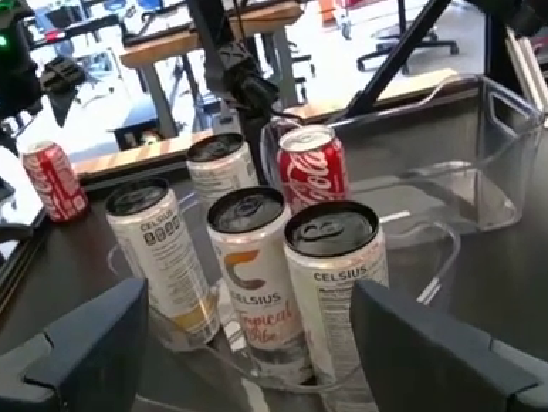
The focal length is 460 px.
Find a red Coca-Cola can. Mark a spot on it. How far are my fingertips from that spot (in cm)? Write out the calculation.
Where the fingertips would meet: pixel (253, 301), depth ≈ 11.0 cm
Red Coca-Cola can: pixel (46, 161), depth ≈ 70.2 cm
Ahead = object depth − fingertip depth = 70.2 − 11.0 = 59.2 cm
Right of the fingertips ≈ -26.2 cm
Down from the fingertips ≈ -11.0 cm
Total distance = √(ahead² + right² + down²) = √(59.2² + (-26.2)² + (-11.0)²) = 65.7 cm
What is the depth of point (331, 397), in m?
0.318
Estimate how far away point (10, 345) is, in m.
0.525
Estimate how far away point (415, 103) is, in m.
0.728
